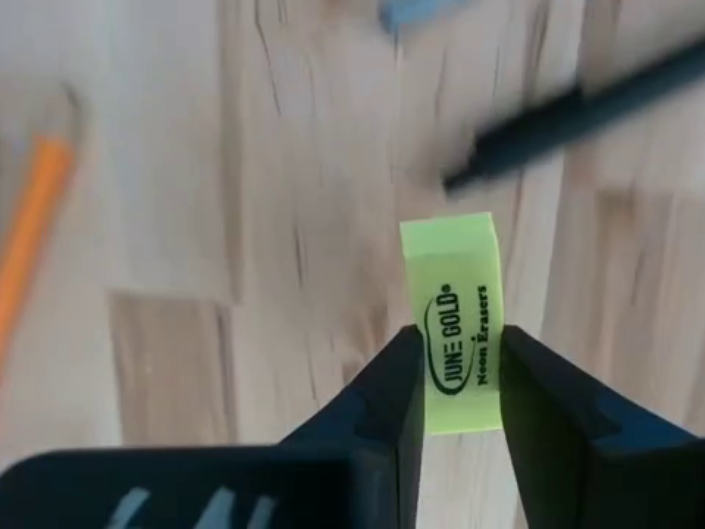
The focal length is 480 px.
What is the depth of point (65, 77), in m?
0.133
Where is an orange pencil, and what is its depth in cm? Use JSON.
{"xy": [56, 140], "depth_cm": 13.7}
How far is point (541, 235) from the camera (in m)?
0.130
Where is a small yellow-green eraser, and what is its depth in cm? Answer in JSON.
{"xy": [448, 244], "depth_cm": 9.8}
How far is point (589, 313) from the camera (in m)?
0.134
